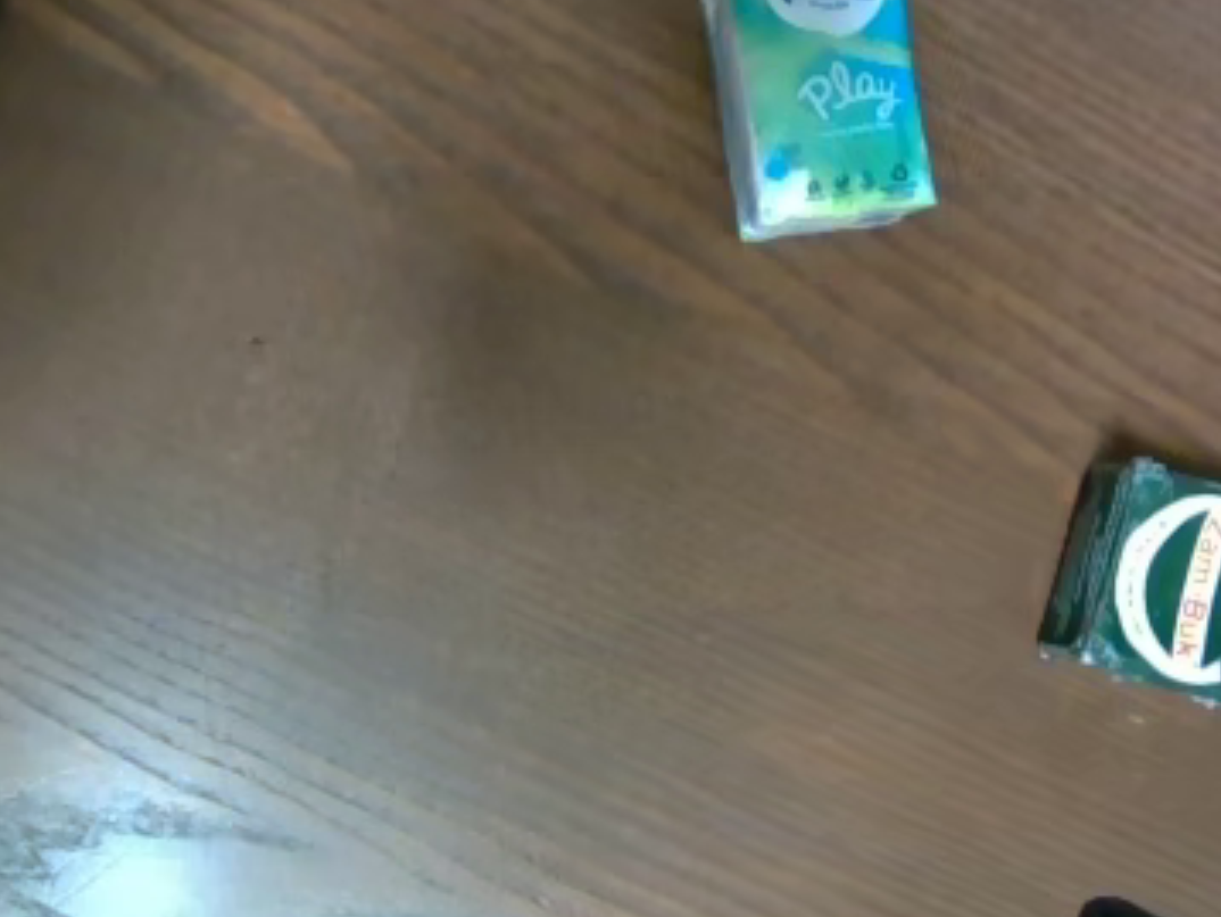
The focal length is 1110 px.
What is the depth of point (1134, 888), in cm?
35.1
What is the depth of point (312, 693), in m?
0.320
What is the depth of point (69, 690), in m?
0.312
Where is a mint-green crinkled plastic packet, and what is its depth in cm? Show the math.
Location: (827, 148)
Endpoints: (721, 104), (913, 77)
Size in pixels = √((913 − 721)² + (104 − 77)²) = 194 px
True size ≈ 5.2 cm
Distance = focal length × true size / size in pixels = 1110 × 5.2 / 194 = 29.8 cm
